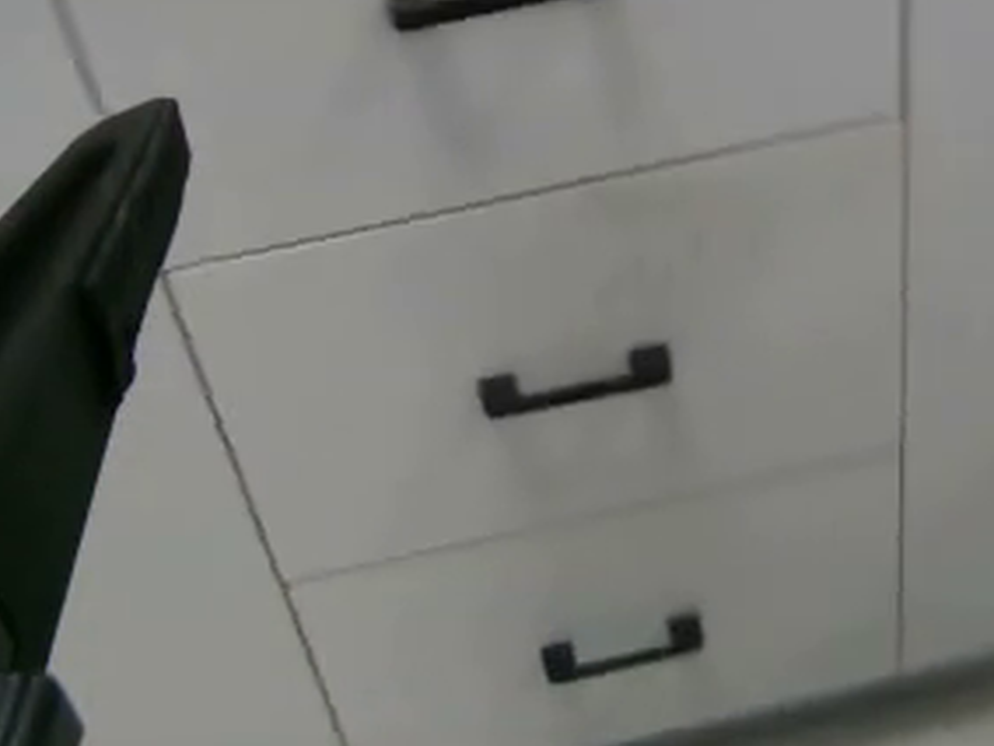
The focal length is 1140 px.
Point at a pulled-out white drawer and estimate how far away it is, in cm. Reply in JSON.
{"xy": [645, 621], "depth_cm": 71.1}
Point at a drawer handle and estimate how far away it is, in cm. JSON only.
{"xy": [421, 8], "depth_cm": 49.4}
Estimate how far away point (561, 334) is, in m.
0.600
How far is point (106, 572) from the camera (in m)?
0.628
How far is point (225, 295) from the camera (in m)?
0.561
